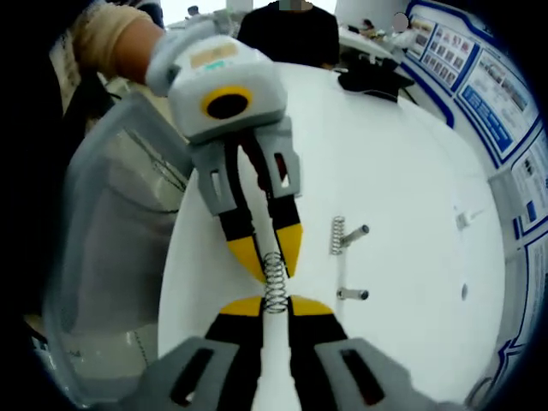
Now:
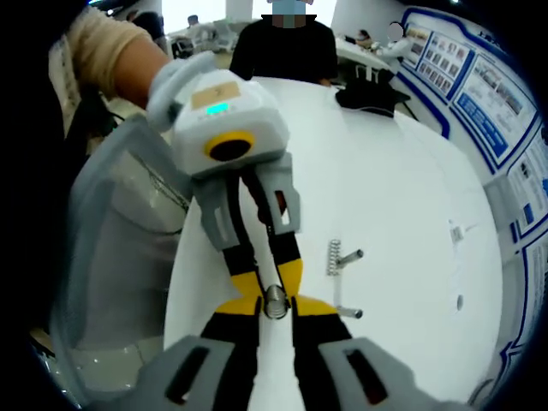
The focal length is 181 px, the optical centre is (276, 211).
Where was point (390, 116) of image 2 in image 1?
[394, 100]
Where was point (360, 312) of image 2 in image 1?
[365, 292]
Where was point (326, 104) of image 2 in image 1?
[328, 86]
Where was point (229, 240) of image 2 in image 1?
[226, 203]
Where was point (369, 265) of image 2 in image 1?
[373, 246]
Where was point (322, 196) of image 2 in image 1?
[324, 173]
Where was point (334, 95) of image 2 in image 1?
[336, 78]
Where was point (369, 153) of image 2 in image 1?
[372, 134]
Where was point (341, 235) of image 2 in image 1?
[344, 213]
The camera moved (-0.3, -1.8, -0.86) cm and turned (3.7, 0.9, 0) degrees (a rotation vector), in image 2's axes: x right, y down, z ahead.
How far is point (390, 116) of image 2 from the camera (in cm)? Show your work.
Same point in image 1: (394, 100)
Lens distortion: too large to triangulate
Depth ≈ 47.4 cm
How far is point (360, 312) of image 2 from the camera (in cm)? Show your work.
Same point in image 1: (365, 292)
Lens distortion: too large to triangulate
Depth ≈ 16.4 cm
